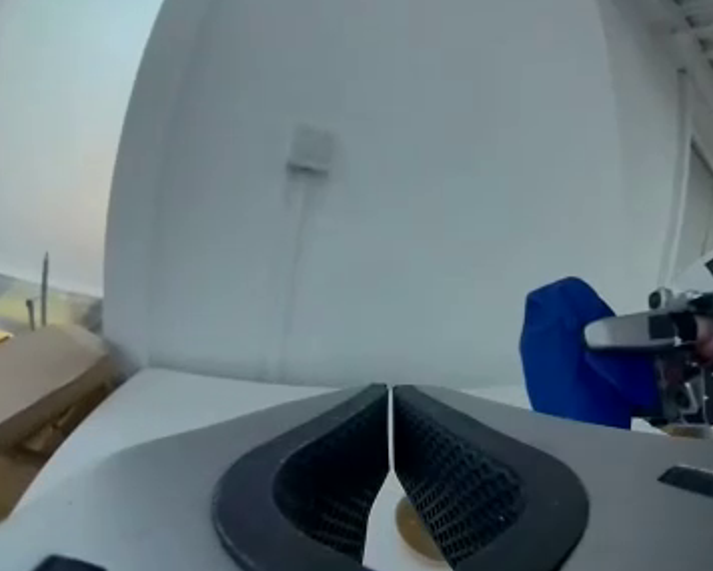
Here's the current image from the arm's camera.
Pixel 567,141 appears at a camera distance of 76 cm.
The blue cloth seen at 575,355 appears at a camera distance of 21 cm.
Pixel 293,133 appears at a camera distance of 55 cm.
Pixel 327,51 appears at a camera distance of 51 cm.
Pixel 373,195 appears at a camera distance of 64 cm.
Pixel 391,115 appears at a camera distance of 59 cm.
